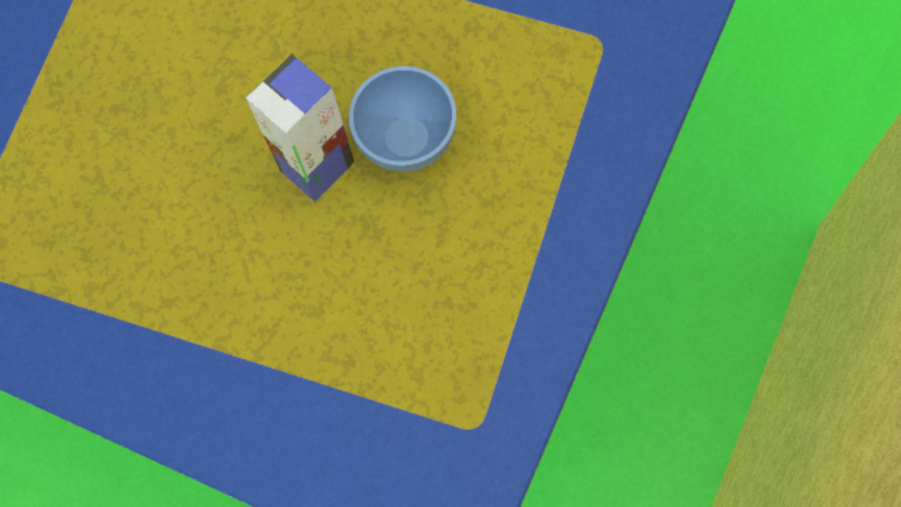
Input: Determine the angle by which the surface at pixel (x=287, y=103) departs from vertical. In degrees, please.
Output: Approximately 90 degrees.
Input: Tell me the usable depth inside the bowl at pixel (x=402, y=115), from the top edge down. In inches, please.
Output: Approximately 2 inches.
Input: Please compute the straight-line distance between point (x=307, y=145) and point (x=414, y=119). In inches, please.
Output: Approximately 6 inches.
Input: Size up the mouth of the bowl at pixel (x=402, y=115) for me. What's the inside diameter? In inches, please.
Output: Approximately 3 inches.
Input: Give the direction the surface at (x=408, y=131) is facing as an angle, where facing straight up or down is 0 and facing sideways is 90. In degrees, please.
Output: Approximately 0 degrees.
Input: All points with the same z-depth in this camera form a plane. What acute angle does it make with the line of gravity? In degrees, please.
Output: Approximately 72 degrees.
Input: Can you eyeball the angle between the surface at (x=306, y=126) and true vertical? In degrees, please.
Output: Approximately 0 degrees.
